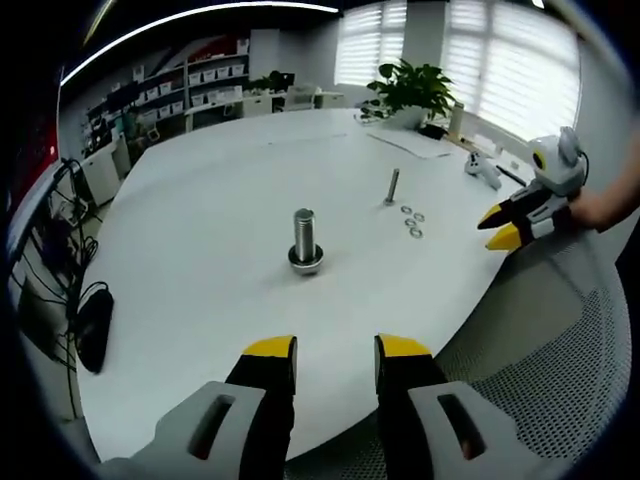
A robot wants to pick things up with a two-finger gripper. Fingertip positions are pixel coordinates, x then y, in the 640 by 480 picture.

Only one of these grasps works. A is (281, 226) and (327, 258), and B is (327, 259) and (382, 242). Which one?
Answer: A

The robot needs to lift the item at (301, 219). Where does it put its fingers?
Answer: [[274, 241], [334, 237]]

